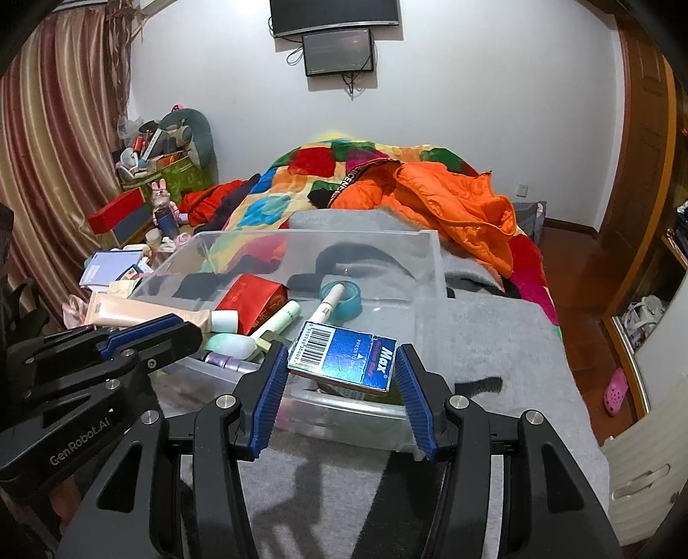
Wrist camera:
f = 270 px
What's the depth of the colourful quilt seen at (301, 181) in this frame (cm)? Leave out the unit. 74.0
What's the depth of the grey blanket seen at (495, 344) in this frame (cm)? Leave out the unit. 19.8
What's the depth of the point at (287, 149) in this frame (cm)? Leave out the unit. 160.8
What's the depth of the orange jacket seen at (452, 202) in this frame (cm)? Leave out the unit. 41.6
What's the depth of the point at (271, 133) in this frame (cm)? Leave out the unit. 153.6
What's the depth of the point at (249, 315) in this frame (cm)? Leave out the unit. 23.4
